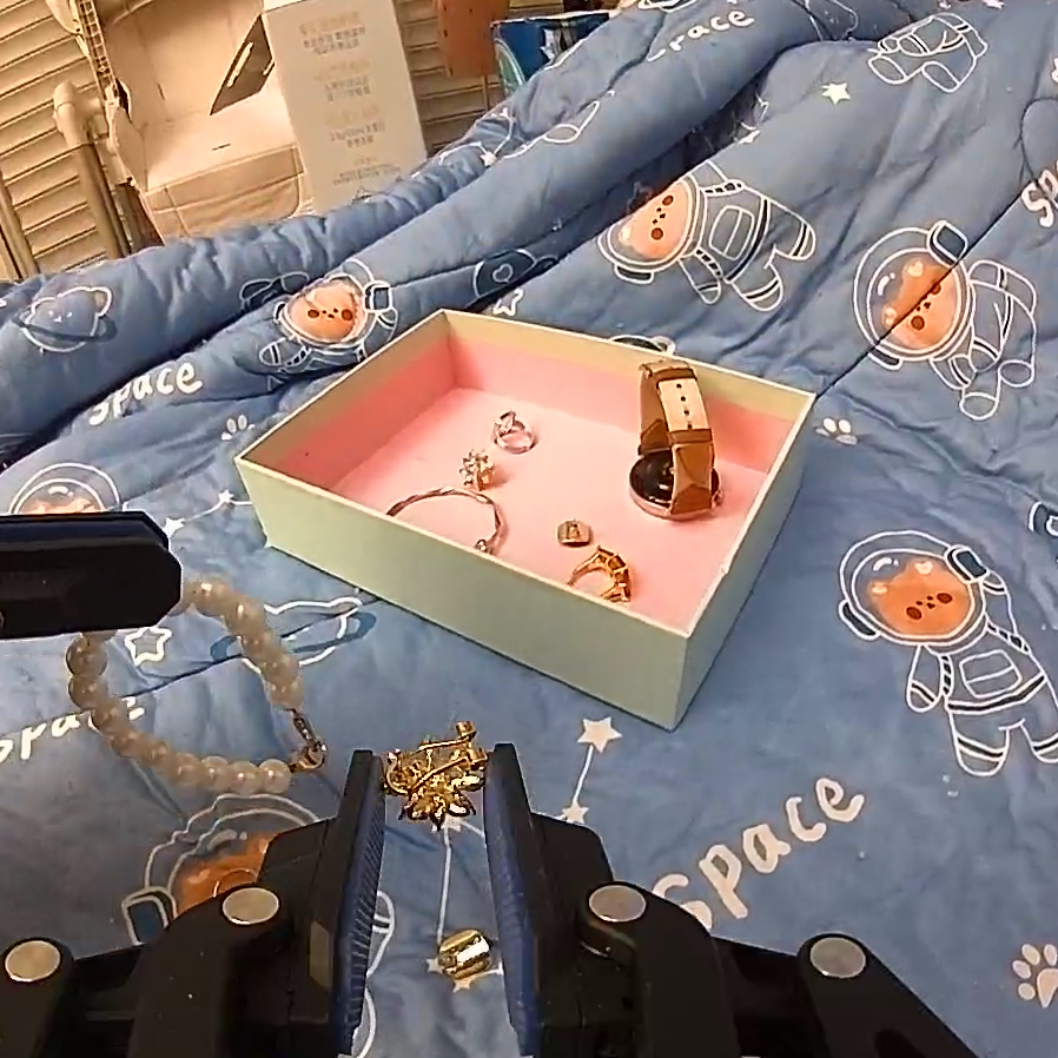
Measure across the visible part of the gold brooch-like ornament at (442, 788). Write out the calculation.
Physical size ~ 1.4 cm
Opposite edges: (424, 743), (454, 816)
Apparent size = sqrt((454 - 424)**2 + (816 - 743)**2) = 79 px
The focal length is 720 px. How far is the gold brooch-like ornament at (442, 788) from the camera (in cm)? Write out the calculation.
Depth = focal length * physical size / apparent size = 720 * 1.4 / 79 = 12.8 cm
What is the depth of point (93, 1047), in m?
0.062
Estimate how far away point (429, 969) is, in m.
0.183
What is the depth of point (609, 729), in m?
0.230
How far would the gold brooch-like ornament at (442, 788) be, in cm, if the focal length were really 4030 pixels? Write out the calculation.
Depth = focal length * physical size / apparent size = 4030 * 1.4 / 79 = 71.4 cm
